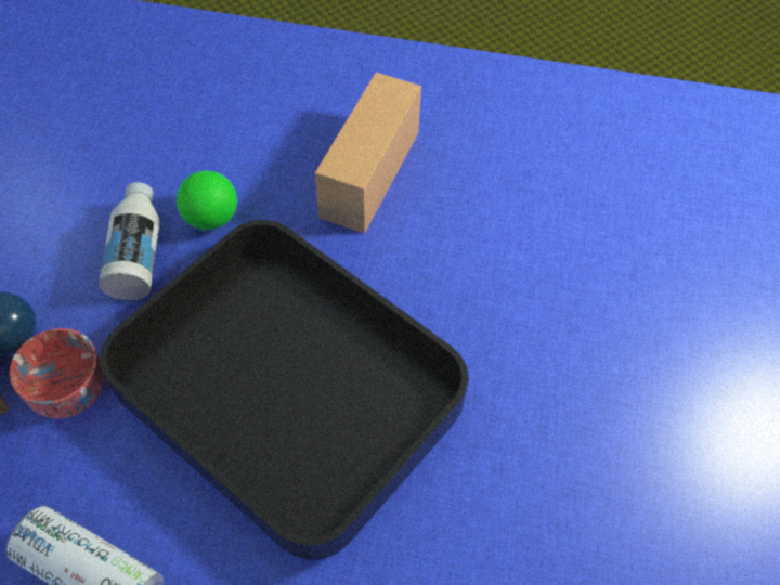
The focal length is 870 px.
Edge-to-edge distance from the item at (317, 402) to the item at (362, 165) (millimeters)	56
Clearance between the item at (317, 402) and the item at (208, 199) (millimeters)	28
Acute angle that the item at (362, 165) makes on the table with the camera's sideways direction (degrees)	68
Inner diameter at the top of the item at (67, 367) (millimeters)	79
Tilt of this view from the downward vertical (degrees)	33
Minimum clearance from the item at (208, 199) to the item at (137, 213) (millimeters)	23
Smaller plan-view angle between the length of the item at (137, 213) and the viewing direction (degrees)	3
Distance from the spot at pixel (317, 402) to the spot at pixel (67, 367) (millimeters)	263
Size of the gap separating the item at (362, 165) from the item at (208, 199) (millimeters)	91
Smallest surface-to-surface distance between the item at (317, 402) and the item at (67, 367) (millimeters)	5
